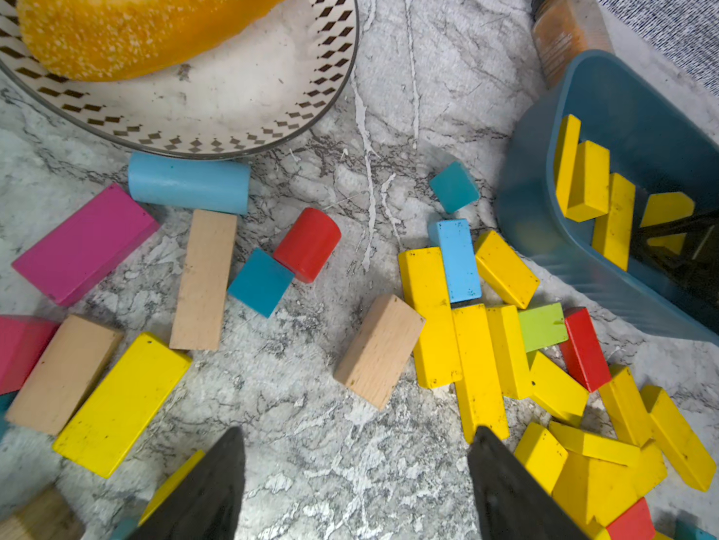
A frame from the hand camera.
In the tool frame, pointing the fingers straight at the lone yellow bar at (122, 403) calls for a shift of 5 inches left and 2 inches down.
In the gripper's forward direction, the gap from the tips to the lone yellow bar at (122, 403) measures 2 inches.
